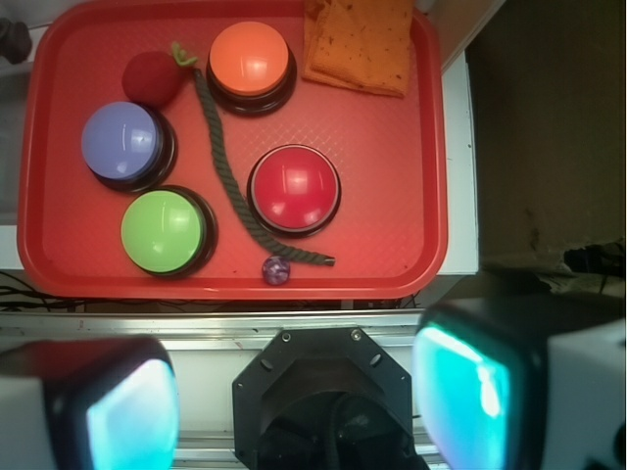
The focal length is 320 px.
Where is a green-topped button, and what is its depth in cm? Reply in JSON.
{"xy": [163, 230], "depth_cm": 26.5}
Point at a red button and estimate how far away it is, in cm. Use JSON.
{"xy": [295, 187], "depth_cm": 27.8}
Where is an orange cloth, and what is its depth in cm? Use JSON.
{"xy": [357, 44], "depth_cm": 29.5}
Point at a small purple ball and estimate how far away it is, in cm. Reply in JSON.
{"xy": [276, 269], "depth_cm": 28.4}
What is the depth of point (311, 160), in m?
0.28
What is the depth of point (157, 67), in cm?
27.6
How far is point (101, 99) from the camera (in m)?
0.31
